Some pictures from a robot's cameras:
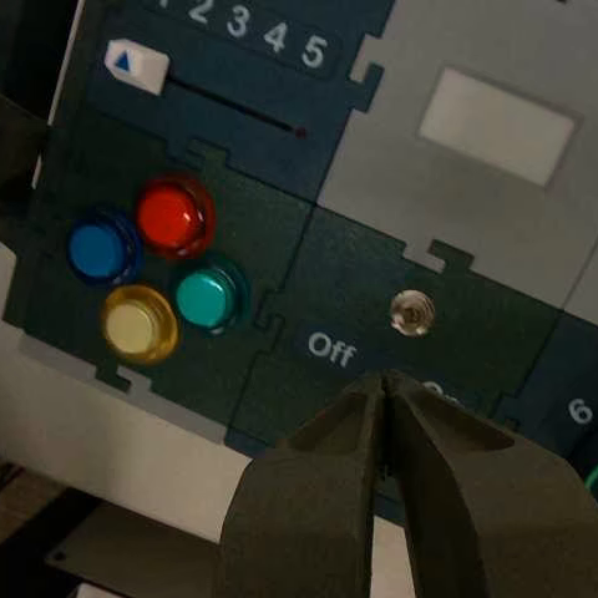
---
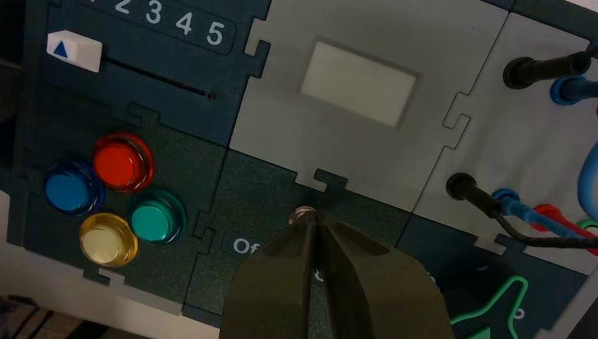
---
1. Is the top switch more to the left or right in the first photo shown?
Right.
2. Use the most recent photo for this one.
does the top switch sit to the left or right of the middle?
Left.
